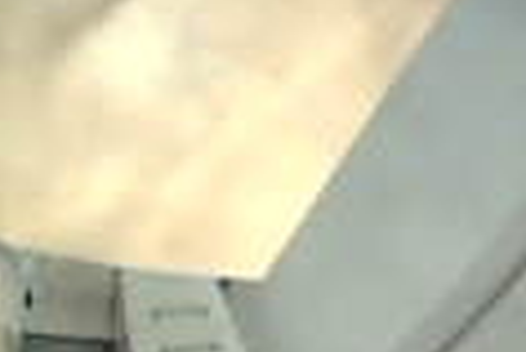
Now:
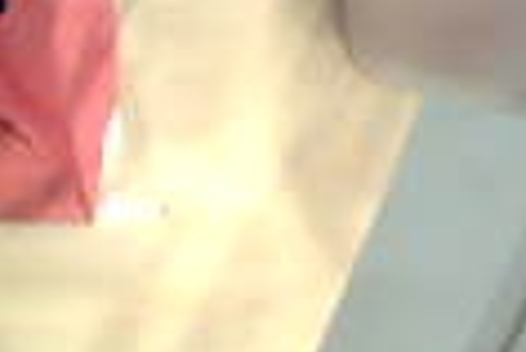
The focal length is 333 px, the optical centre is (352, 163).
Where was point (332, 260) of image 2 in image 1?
[373, 55]
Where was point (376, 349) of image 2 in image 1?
[380, 245]
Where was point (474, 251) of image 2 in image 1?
[509, 155]
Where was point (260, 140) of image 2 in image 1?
out of view
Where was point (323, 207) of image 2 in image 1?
out of view
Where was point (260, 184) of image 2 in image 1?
out of view
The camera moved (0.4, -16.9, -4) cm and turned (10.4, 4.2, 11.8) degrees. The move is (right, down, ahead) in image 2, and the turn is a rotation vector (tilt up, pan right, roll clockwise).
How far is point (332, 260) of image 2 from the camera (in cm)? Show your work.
In image 1: (373, 55)
Lens distortion: small
Without the rotation = (373, 55) rotated by (-10.4, -4.2, -11.8) degrees = (333, 119)
Disparity in y = 119 - 260 = -141 px
Pixels from centre = 119 - 163 = -44 px
Depth = (focal length · move down - pixels from centre · move ahead) / disparity = (333 · (-16.9) - (-44) · (-4)) / (-141) = (-5627.7 - 176) / (-141) = -5803.7 / (-141) = 41.2 cm
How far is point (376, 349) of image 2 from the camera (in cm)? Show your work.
In image 1: (380, 245)
Lens distortion: too large to triangulate
Estimated depth ≈ 87.3 cm
